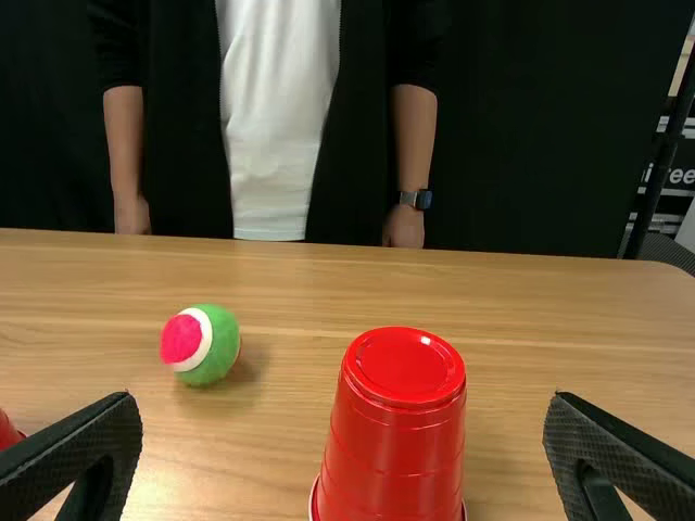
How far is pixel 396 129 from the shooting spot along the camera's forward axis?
2.230ft

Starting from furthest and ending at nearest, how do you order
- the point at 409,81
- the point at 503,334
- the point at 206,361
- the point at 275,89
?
the point at 409,81
the point at 275,89
the point at 503,334
the point at 206,361

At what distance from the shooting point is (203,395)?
0.348 metres

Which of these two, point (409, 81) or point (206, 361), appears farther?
point (409, 81)

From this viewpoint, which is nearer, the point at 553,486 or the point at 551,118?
the point at 553,486

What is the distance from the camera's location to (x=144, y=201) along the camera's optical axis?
72.0 centimetres

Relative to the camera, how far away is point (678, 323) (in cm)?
46.8

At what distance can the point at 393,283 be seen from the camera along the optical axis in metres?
0.534

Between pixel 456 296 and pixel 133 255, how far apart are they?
1.437 ft

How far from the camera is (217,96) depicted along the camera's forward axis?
1.976ft

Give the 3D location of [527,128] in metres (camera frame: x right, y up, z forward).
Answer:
(0.347, 0.249, 0.778)

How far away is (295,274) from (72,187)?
0.551 metres

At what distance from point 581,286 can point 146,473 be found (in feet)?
1.726

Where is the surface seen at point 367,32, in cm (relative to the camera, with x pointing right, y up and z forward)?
(3.8, 32.3, 58.5)

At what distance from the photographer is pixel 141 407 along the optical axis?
33.3 cm

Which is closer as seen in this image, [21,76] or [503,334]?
[503,334]

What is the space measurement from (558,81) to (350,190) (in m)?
0.436

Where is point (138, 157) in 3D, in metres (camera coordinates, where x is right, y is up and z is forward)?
(-0.341, 0.177, 0.707)

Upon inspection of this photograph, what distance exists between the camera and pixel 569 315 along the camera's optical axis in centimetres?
47.7

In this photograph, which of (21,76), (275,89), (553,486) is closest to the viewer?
(553,486)

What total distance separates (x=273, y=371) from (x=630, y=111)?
2.663 feet

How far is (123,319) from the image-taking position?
1.448ft

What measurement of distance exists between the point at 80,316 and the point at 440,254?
46.2cm
